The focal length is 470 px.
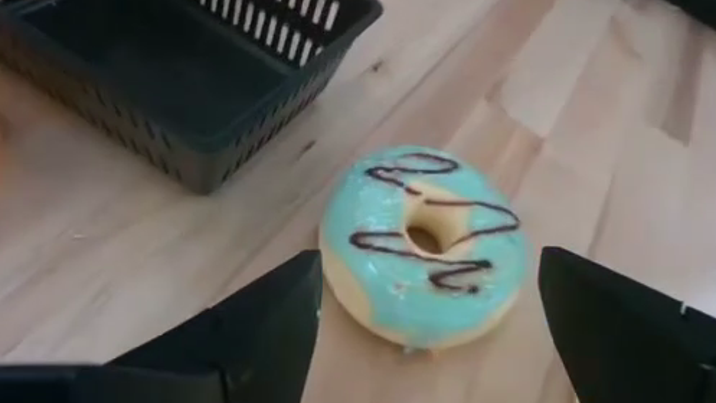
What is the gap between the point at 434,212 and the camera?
0.18m

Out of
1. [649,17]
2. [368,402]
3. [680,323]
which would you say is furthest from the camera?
[649,17]

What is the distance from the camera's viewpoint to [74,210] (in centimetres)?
17.5

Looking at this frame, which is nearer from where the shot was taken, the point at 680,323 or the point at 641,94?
the point at 680,323

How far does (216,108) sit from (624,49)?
315 millimetres

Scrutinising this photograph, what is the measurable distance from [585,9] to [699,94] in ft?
0.37

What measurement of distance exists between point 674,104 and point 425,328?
29.2 centimetres

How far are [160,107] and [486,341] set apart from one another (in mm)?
169

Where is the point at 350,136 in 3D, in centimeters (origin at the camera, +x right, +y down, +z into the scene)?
(-0.3, -3.2, 22.7)

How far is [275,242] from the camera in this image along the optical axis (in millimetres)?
186

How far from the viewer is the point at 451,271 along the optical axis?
16.2cm

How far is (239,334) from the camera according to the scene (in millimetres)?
67

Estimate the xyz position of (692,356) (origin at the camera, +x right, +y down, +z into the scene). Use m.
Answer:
(0.044, 0.020, 0.058)

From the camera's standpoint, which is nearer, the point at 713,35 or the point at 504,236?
the point at 504,236

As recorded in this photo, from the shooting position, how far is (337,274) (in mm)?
163

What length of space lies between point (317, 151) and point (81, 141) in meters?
0.09

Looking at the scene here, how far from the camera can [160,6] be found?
0.24 meters

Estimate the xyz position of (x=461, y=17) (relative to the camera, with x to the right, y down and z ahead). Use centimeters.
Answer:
(7.2, -12.7, 31.2)

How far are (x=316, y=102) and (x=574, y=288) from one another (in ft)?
0.56

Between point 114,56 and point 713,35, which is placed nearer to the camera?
point 114,56

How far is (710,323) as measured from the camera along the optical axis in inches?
2.57

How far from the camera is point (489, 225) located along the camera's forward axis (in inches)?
7.06

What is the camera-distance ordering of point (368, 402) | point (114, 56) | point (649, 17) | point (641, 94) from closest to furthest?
1. point (368, 402)
2. point (114, 56)
3. point (641, 94)
4. point (649, 17)
